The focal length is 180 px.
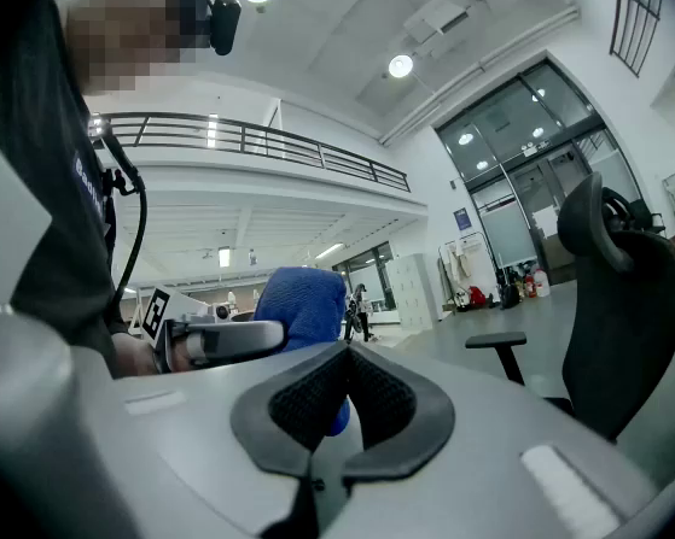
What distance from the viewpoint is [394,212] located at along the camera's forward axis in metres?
3.156

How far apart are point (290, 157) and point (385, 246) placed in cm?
377.8

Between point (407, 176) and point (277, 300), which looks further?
point (407, 176)

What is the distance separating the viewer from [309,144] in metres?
2.614

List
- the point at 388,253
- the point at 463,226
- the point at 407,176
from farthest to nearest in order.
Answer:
1. the point at 388,253
2. the point at 407,176
3. the point at 463,226

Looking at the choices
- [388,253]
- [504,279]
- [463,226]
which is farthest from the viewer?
[388,253]

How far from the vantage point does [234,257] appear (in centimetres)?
364.3

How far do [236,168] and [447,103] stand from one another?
15.017ft

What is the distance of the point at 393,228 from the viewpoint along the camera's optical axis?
15.174ft

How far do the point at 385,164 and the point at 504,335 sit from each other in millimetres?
4482

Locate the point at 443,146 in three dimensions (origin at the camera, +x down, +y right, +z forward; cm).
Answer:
(-279.4, 241.9, 320.3)

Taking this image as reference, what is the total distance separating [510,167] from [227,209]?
5016 millimetres

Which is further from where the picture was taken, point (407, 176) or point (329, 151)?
point (407, 176)

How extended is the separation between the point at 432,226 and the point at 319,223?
2.557 meters

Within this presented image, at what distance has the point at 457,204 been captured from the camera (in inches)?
126.87

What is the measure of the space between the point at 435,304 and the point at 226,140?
497.4 centimetres

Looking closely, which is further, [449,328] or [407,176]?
[407,176]

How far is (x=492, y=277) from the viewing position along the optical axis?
109.91 inches

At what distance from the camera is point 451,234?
3.424 meters

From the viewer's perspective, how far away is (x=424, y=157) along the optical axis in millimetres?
3579

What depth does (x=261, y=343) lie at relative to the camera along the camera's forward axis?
139 millimetres

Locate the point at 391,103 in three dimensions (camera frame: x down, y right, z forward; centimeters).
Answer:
(-432.9, 136.6, 348.7)

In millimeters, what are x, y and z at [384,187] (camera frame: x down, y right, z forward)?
(-1425, 813, 2894)
